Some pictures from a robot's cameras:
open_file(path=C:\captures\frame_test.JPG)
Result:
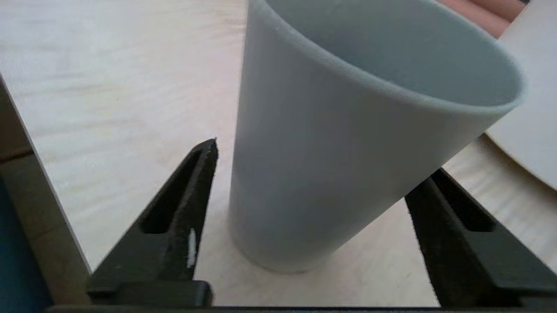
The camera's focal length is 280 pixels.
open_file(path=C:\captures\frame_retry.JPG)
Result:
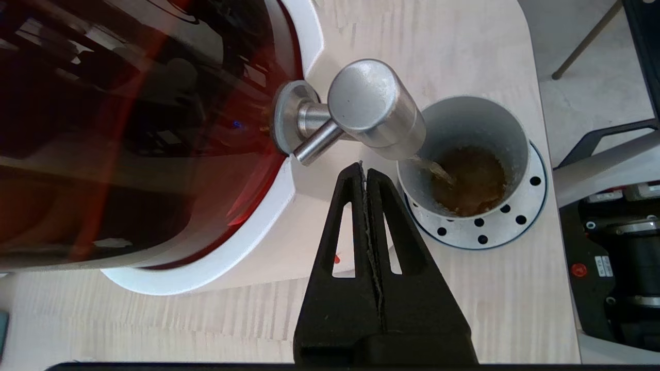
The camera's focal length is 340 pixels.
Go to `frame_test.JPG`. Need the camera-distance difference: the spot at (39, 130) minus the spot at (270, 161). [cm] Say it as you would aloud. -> nine centimetres
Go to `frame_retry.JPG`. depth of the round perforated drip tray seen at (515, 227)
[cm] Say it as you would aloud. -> twenty-eight centimetres
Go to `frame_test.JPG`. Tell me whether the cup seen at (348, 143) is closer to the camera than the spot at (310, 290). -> yes
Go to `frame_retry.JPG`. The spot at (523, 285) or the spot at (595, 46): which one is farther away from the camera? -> the spot at (595, 46)
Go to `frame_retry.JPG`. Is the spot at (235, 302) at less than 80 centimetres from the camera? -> yes
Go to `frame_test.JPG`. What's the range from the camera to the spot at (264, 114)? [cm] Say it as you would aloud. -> seven centimetres
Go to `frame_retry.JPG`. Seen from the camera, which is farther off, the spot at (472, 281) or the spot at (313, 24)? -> the spot at (472, 281)
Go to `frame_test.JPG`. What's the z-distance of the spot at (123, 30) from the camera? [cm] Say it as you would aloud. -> twenty-five centimetres
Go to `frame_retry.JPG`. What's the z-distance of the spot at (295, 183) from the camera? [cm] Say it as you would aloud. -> fifteen centimetres
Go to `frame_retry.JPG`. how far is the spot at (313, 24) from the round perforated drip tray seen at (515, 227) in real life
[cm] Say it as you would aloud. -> twenty-three centimetres
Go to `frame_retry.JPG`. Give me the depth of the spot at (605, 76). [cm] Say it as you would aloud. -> ninety centimetres
